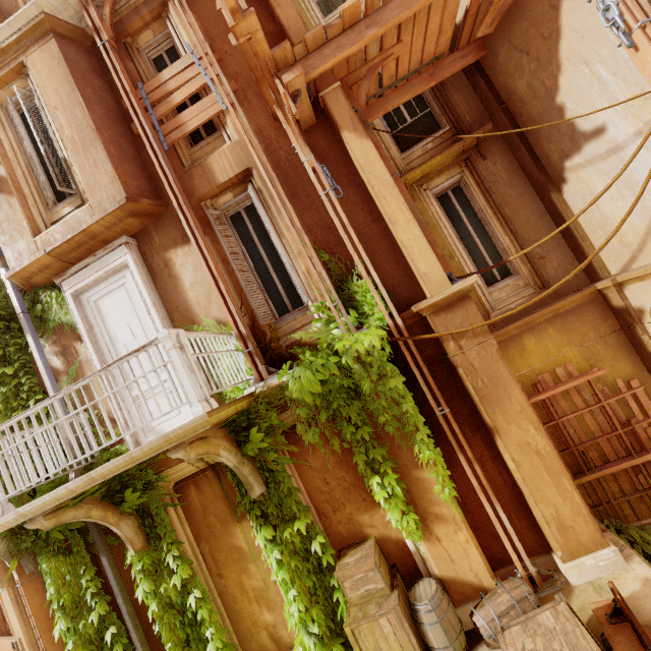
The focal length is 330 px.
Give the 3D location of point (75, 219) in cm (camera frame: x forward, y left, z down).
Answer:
(582, 447, -190)

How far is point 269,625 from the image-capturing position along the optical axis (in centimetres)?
554

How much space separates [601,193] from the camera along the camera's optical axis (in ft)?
15.2

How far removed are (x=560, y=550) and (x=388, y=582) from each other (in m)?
2.47

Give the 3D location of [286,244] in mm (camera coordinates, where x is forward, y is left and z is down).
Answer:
(5855, 704, -1455)

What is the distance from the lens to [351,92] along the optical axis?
222 inches

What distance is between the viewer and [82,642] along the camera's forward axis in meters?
5.52

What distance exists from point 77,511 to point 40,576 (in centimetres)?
262

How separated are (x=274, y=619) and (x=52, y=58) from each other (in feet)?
35.4

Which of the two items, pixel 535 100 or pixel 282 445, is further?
pixel 535 100

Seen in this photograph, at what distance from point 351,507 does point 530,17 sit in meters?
8.56

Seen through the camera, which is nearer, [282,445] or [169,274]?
[282,445]

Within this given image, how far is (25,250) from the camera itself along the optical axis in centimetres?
597

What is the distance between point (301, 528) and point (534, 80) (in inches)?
335

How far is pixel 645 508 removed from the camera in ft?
19.3

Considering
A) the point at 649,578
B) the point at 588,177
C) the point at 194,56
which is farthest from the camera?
the point at 194,56

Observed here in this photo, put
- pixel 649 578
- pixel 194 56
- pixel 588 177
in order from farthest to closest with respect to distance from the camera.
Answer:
pixel 194 56, pixel 588 177, pixel 649 578

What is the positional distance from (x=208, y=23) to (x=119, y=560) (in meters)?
10.2

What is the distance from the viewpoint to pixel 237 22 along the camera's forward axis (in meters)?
4.05

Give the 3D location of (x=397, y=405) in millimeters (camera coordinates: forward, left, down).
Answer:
(4988, -1099, 1224)

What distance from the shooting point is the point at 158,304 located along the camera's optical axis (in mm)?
5910

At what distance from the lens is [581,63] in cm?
499

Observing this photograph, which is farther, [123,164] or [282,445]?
[123,164]
